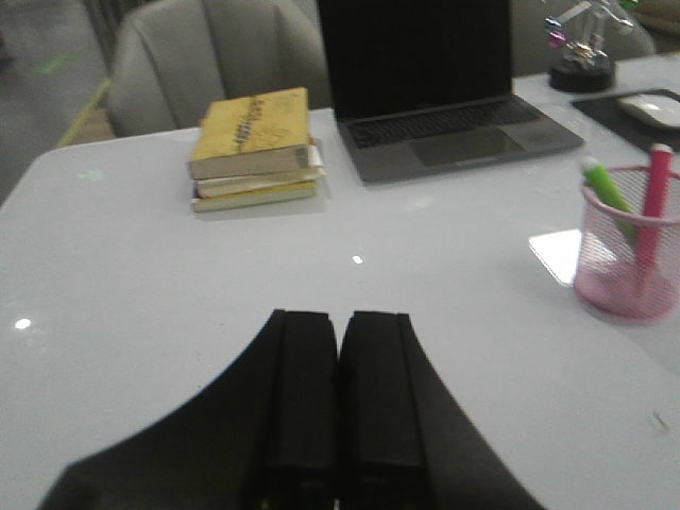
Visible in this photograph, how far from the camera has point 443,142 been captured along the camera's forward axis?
72.7 cm

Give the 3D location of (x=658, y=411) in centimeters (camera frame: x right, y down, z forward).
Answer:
(21.5, 12.0, 35.7)

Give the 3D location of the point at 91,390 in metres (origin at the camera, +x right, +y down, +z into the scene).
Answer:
(-0.196, 0.124, 0.417)

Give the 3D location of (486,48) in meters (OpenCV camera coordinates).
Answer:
(0.224, -0.285, 0.811)

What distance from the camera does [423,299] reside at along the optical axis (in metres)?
0.47

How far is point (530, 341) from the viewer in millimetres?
421

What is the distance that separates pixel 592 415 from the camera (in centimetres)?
35.9

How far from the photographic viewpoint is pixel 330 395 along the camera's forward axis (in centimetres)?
8.6

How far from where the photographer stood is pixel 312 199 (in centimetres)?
64.9

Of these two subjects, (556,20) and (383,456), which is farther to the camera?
(556,20)

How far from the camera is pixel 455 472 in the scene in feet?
0.23

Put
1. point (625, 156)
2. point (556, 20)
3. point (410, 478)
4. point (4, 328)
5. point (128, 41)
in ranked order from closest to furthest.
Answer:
point (410, 478) → point (4, 328) → point (625, 156) → point (556, 20) → point (128, 41)

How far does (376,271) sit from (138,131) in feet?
2.24

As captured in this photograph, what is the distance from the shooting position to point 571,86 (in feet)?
2.79

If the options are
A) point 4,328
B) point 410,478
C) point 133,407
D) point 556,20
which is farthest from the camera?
point 556,20

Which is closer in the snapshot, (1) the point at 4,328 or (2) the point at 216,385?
(2) the point at 216,385

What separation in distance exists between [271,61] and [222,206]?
0.58 m

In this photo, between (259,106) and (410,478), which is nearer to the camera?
(410,478)

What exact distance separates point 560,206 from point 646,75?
0.49 m

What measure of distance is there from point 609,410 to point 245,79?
98.7 centimetres

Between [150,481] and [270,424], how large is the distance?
2.0cm

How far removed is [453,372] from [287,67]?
0.86m

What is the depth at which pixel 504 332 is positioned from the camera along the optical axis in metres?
0.43
